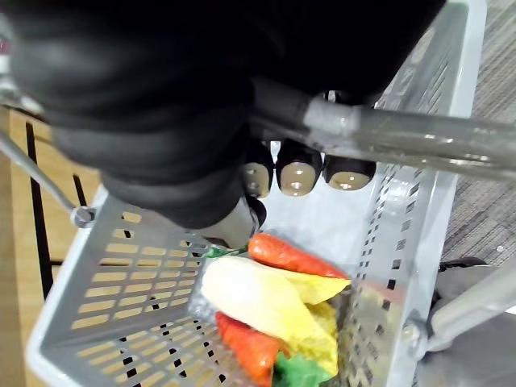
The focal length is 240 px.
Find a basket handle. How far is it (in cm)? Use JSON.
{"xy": [403, 139], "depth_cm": 5.8}
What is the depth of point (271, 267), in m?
0.295
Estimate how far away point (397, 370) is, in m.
0.124
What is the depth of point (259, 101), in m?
0.064
